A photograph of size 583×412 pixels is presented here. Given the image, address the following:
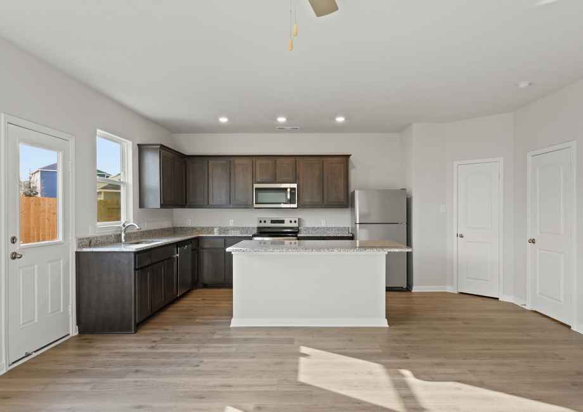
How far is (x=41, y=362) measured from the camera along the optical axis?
285cm

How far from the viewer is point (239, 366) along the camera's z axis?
2779 millimetres

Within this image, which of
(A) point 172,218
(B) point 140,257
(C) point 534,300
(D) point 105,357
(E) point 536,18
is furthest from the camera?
(A) point 172,218

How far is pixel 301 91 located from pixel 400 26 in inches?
60.9

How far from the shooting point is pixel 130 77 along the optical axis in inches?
136

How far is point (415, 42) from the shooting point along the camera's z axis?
2.75 m

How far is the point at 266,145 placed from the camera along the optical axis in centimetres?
612

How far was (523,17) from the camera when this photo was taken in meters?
2.38

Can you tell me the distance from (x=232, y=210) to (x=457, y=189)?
369 cm

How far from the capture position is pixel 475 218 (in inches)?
200

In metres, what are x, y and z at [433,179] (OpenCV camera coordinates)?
(2.20, -0.41, 5.36)

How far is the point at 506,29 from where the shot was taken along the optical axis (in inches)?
99.7

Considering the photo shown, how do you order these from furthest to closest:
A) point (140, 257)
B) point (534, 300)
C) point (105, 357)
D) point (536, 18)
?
point (534, 300)
point (140, 257)
point (105, 357)
point (536, 18)

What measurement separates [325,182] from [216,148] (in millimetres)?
2040

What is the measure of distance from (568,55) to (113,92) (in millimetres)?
4490

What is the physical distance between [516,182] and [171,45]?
4541mm

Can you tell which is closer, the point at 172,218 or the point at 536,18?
the point at 536,18

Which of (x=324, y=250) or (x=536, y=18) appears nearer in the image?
(x=536, y=18)

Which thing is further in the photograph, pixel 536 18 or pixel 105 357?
pixel 105 357

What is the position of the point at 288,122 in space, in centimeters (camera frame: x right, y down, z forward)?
(-4, -129, 531)

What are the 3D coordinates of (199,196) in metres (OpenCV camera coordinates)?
(-1.56, -0.17, 5.85)

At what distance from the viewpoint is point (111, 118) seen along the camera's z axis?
13.7 ft

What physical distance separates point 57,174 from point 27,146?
0.40m
